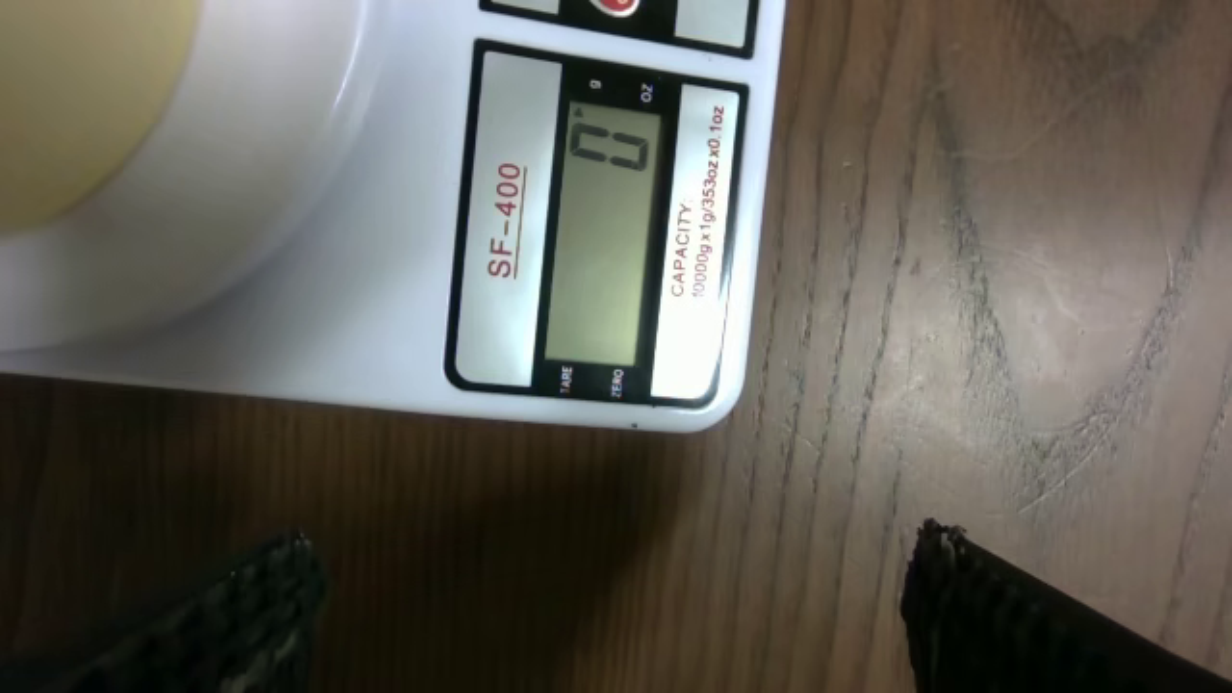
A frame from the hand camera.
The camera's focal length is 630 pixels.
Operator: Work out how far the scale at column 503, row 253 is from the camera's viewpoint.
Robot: 12.4 cm
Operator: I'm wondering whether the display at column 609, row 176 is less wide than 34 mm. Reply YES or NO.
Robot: YES
